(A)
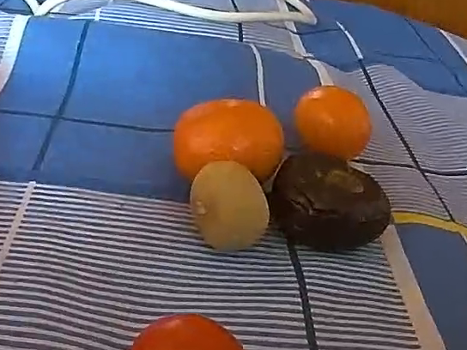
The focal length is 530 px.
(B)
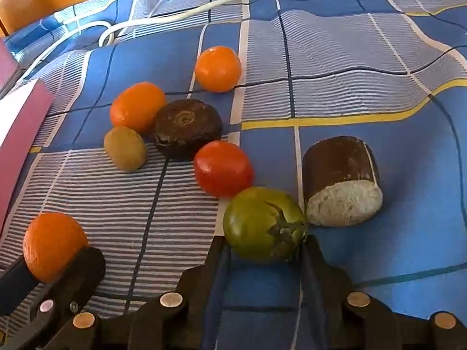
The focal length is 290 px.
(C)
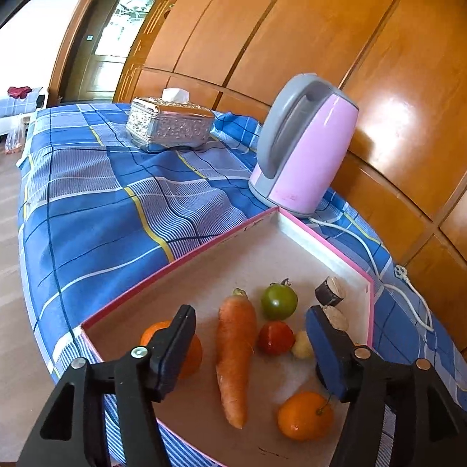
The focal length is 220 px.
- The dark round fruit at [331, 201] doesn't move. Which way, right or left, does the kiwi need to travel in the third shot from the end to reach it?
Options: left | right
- right
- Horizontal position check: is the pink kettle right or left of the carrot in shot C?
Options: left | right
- right
